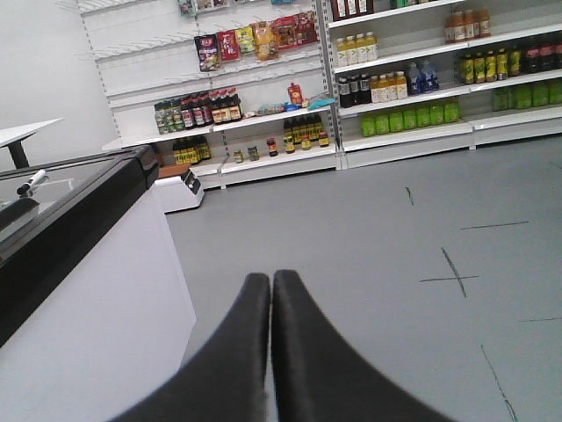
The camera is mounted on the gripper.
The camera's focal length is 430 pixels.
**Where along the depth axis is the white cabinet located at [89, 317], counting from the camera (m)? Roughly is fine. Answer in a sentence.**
The depth of the white cabinet located at [89, 317] is 0.7m.

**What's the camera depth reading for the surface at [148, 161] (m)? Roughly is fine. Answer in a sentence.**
Along the camera's viewing axis, the surface at [148, 161] is 1.1m out.

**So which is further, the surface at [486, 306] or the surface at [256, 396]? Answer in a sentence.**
Depth comparison of the surface at [486, 306] and the surface at [256, 396]: the farther is the surface at [486, 306].

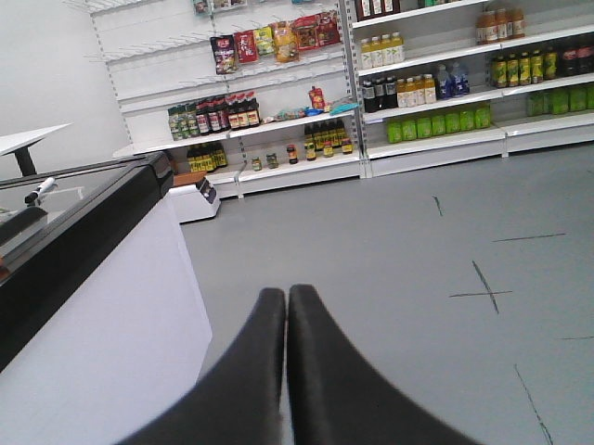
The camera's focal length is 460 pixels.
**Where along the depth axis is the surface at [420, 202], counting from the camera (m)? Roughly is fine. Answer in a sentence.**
The depth of the surface at [420, 202] is 2.6m.

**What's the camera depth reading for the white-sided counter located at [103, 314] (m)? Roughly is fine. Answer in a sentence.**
Along the camera's viewing axis, the white-sided counter located at [103, 314] is 0.7m out.

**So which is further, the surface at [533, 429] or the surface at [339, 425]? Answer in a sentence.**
Depth comparison of the surface at [533, 429] and the surface at [339, 425]: the farther is the surface at [533, 429].

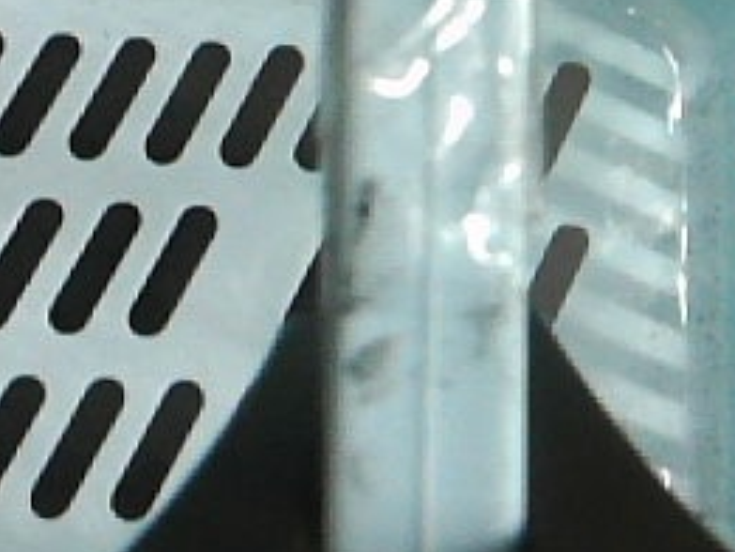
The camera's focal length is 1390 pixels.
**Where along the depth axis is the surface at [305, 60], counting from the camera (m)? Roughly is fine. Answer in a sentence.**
The depth of the surface at [305, 60] is 0.3m.

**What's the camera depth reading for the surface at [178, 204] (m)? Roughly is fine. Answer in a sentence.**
Along the camera's viewing axis, the surface at [178, 204] is 0.3m out.

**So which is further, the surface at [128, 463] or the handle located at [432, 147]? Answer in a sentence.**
Depth comparison of the surface at [128, 463] and the handle located at [432, 147]: the farther is the surface at [128, 463].

